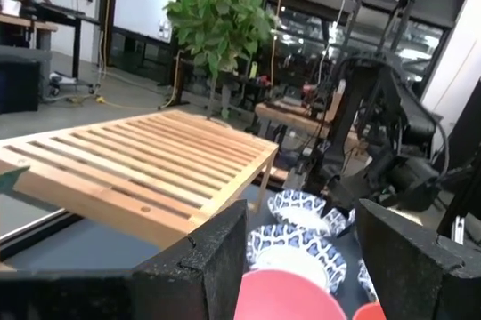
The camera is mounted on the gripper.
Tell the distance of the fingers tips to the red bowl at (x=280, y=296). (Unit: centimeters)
32.6 cm
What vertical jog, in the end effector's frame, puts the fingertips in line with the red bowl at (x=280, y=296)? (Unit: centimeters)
down by 25.0 cm
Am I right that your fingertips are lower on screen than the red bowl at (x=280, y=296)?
no
